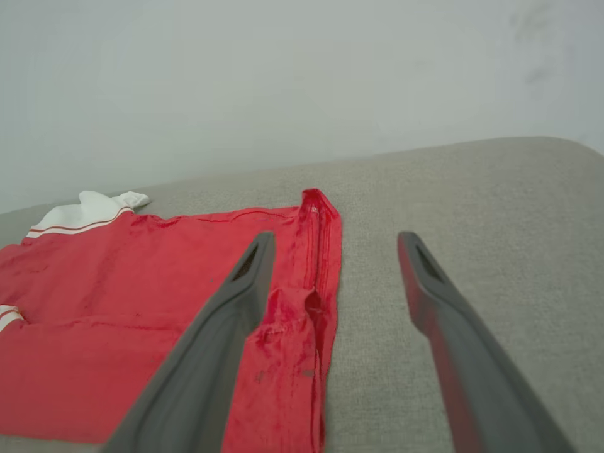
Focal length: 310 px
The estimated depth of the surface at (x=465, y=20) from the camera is 453 millimeters.
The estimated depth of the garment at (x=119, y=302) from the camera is 294 millimeters.
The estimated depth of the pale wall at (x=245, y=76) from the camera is 549 millimeters.
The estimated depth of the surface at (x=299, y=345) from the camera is 208 millimeters.
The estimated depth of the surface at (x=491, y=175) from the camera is 326 millimeters.
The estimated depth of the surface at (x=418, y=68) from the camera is 506 millimeters.
